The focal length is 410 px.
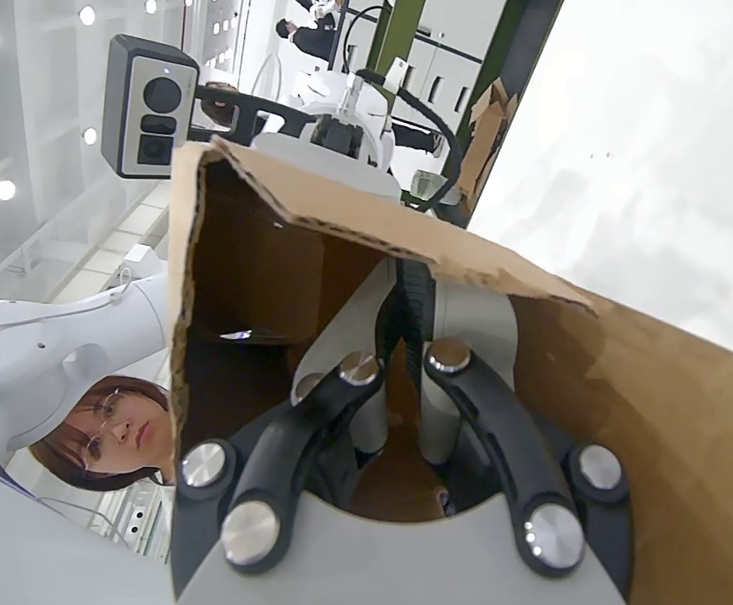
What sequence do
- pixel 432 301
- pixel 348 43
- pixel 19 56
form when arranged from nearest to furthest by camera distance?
pixel 432 301
pixel 348 43
pixel 19 56

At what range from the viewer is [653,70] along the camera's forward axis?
290mm

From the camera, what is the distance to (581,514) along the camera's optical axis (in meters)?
0.065

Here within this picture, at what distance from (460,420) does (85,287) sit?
5.918 meters

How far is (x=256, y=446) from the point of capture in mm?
77

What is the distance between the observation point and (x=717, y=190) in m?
0.232

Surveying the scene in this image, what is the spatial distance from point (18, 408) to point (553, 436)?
0.493 meters

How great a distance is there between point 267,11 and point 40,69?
3.001m

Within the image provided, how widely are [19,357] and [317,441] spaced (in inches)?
17.71

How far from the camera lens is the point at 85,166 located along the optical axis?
16.183ft

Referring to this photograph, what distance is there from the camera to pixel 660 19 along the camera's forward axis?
28.4 cm

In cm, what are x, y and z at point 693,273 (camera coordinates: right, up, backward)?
(22.4, 1.7, -24.7)

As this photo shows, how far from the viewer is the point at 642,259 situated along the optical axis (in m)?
0.293

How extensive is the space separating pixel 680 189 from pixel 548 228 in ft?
0.541

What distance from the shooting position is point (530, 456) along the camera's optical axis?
6.8 centimetres

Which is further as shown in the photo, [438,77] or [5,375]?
[438,77]

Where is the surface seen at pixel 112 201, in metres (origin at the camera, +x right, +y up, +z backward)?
(-3.252, 1.285, -5.364)

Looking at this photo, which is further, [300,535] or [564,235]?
[564,235]

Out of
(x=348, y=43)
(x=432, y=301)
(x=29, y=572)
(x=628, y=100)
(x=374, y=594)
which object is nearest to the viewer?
(x=374, y=594)

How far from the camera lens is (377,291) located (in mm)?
112

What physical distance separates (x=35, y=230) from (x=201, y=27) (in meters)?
3.573

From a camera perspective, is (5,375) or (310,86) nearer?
(310,86)

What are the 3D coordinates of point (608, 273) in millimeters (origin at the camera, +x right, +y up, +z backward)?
(208, 23, -327)
